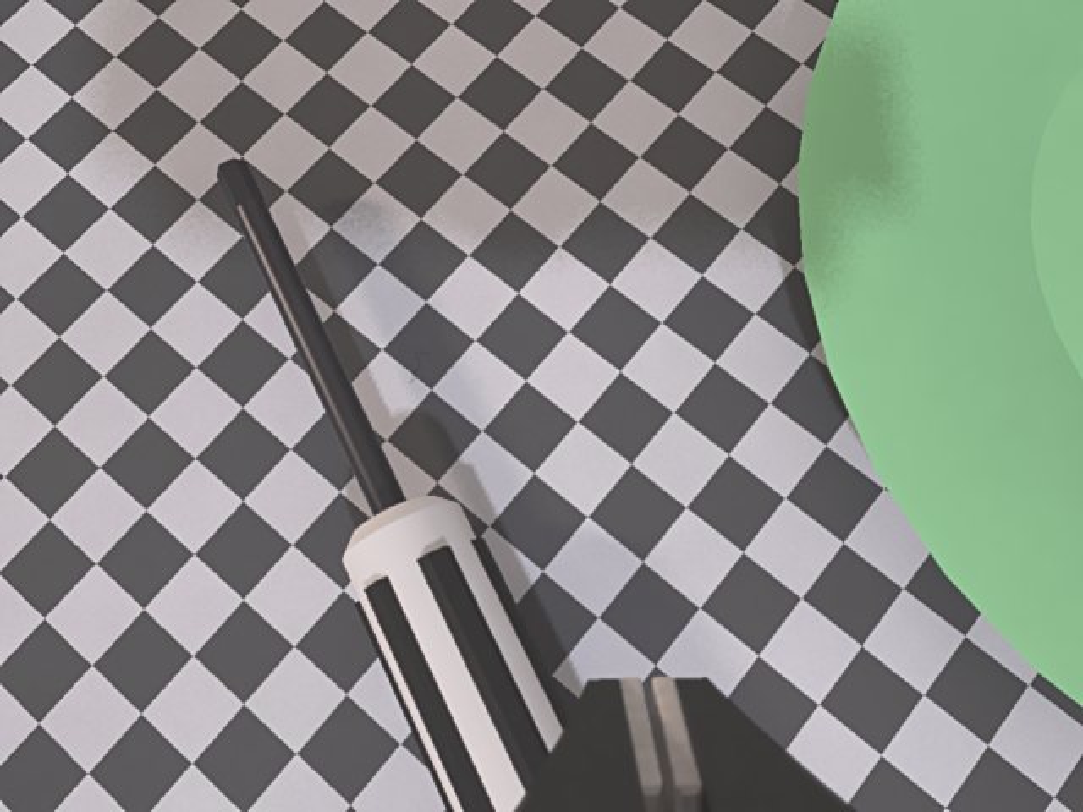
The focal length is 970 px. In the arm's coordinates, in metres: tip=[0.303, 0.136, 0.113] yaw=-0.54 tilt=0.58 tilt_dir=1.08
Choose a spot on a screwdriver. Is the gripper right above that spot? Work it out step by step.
Screwdriver: at (422, 579)
Going straight down, the gripper lands at: (612, 699)
Gap right in the picture ~ -0.030 m
Gap up in the picture ~ 0.018 m
Picture right, in the arm's axes = (cos(yaw), sin(yaw)) = (cos(-0.54), sin(-0.54)) = (0.858, -0.514)
Picture up, in the arm's axes = (-sin(yaw), cos(yaw)) = (0.514, 0.858)
Move = gap right * picture right + gap up * picture up = -0.030 * (0.858, -0.514) + 0.018 * (0.514, 0.858) = (-0.016, 0.031) m
New position = tip + move = (0.303, 0.136) + (-0.016, 0.031) = (0.287, 0.167) m
Length of the move = sqrt((-0.016)**2 + 0.031**2) = 0.035 m
Lined up (within 0.02 m)? 0.035 >= 0.02, so no
